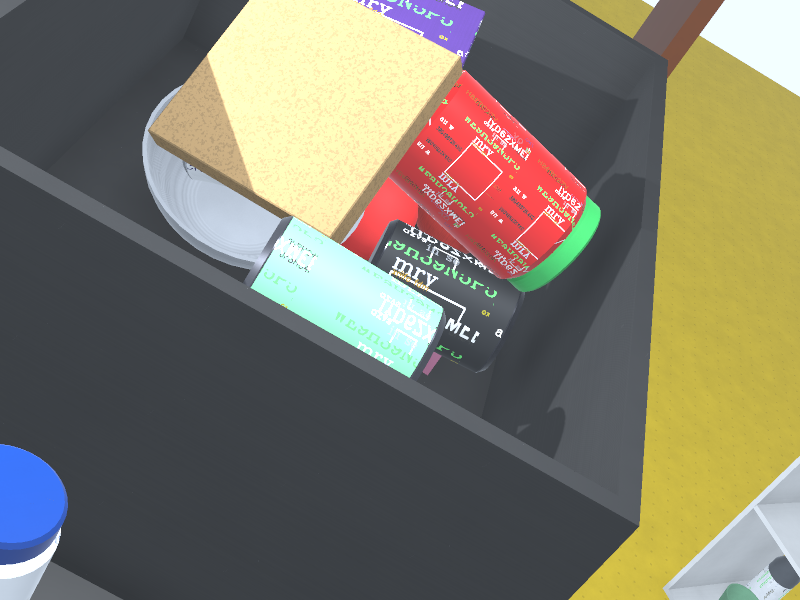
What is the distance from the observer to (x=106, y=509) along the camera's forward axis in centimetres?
62.9

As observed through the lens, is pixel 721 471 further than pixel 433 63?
Yes

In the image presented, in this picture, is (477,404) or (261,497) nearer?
(261,497)

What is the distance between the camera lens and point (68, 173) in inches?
35.56

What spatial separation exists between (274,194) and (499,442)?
0.756 feet

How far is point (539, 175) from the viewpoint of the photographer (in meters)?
0.80

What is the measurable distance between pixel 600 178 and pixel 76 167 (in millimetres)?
417

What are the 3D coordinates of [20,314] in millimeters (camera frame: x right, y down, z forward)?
(-179, 7, 570)

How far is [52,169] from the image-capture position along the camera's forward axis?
89.8cm

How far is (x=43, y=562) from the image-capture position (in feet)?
1.73

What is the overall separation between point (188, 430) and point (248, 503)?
0.165 feet

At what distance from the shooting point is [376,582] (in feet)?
2.02

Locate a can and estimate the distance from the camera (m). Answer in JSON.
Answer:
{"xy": [456, 289], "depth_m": 0.845}

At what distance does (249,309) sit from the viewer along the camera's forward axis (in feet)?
1.77

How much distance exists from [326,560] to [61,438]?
0.483 feet

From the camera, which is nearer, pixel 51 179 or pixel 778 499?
pixel 51 179

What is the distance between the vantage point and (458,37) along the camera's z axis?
885mm

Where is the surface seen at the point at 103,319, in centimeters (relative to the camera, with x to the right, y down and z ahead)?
(-13.8, 0.9, 56.2)
